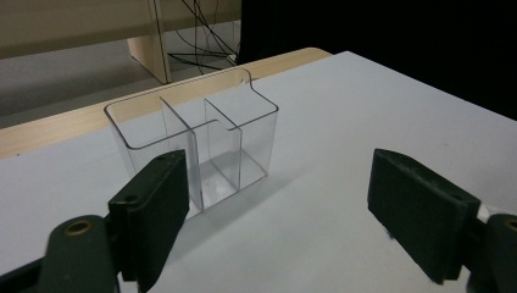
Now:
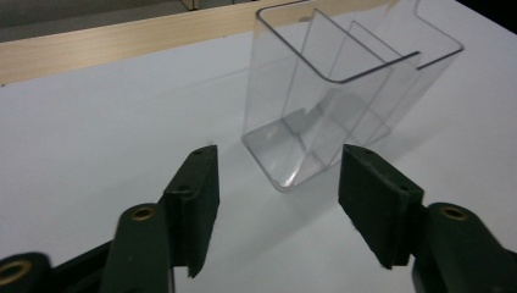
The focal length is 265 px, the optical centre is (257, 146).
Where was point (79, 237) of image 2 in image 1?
hidden
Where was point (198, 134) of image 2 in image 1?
hidden
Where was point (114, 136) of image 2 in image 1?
[103, 178]
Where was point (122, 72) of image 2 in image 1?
[106, 135]
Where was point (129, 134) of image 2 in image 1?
[114, 176]
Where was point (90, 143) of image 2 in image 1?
[85, 185]
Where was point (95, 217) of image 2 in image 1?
hidden
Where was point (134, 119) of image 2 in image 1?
[117, 165]
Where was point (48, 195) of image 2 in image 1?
[56, 223]
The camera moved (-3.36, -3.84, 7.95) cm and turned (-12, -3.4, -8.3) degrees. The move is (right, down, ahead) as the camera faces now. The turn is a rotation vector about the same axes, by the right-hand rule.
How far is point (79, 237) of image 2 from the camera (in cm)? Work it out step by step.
Same point in image 1: hidden, so can't triangulate
Depth by eye ≈ 15.3 cm
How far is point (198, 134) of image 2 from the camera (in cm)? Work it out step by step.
Same point in image 1: hidden, so can't triangulate
Depth by eye ≈ 20.8 cm
